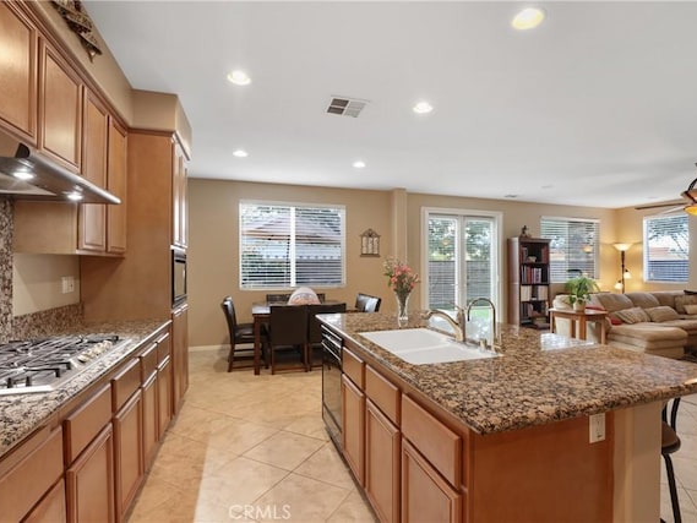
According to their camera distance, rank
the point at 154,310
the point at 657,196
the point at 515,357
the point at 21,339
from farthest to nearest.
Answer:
the point at 657,196 > the point at 154,310 > the point at 21,339 > the point at 515,357

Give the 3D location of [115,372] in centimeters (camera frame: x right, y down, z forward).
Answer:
(-108, 52, 170)

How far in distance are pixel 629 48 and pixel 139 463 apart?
376cm

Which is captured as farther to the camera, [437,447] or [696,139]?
[696,139]

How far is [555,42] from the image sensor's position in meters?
2.09

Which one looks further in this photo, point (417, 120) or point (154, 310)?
point (417, 120)

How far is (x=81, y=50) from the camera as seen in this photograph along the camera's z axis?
1976 mm

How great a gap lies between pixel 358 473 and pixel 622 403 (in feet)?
4.74

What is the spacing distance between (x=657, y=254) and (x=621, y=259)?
672mm

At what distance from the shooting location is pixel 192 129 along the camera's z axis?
3.56m

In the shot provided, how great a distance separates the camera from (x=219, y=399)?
139 inches

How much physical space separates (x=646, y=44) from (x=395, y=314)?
2432 millimetres

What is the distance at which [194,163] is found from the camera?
468 cm

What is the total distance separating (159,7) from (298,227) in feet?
13.3

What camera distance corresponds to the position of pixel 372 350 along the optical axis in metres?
1.76

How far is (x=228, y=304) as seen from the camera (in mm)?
4328

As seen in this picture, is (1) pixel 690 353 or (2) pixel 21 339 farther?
(1) pixel 690 353

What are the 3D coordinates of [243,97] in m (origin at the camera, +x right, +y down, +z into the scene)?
(-0.83, -1.30, 2.87)

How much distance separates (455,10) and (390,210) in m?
4.50

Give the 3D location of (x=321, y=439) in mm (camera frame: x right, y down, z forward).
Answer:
(-203, 1365, 2748)

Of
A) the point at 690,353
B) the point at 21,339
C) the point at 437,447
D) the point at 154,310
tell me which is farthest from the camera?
the point at 690,353

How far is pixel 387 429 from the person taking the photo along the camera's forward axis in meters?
1.60

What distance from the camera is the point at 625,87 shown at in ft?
8.53
